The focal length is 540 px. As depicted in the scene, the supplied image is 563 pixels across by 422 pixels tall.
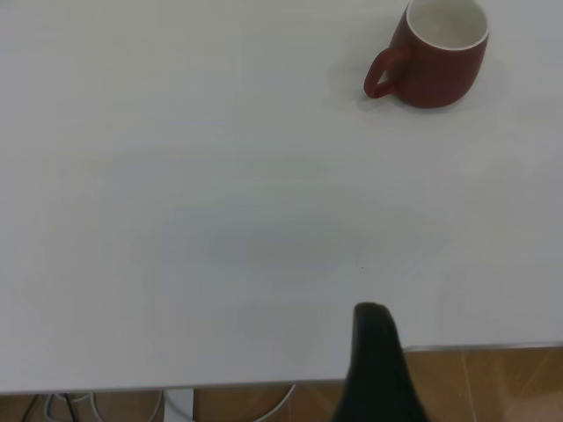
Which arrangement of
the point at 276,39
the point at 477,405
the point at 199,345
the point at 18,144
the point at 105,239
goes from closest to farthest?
the point at 199,345
the point at 105,239
the point at 18,144
the point at 276,39
the point at 477,405

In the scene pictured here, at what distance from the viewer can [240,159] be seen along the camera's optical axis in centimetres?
53.2

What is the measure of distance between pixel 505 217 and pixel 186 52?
1.214ft

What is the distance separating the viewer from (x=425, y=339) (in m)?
0.460

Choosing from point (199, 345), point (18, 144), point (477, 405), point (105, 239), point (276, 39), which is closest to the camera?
point (199, 345)

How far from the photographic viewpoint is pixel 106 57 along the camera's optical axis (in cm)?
58.3

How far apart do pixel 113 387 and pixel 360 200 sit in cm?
27.2

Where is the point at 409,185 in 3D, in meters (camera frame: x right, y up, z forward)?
(0.118, 0.031, 0.522)

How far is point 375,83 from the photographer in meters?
0.520

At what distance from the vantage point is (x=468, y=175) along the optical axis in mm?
528

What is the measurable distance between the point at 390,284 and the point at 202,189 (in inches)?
7.75

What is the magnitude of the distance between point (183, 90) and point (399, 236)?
0.881 feet

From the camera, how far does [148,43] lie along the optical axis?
1.941ft

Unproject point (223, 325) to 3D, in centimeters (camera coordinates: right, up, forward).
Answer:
(-5.5, -9.3, 46.3)

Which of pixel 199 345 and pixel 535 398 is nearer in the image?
pixel 199 345

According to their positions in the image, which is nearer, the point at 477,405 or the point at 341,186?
the point at 341,186

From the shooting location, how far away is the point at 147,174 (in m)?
0.524

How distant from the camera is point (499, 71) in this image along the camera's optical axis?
1.904ft

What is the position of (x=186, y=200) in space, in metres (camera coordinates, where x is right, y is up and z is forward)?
(-0.096, 0.016, 0.512)

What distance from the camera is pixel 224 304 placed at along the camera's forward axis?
18.52 inches

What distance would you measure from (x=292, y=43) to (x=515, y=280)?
0.336 meters

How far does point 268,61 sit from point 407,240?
24.7cm

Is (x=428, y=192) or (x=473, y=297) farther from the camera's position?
(x=428, y=192)
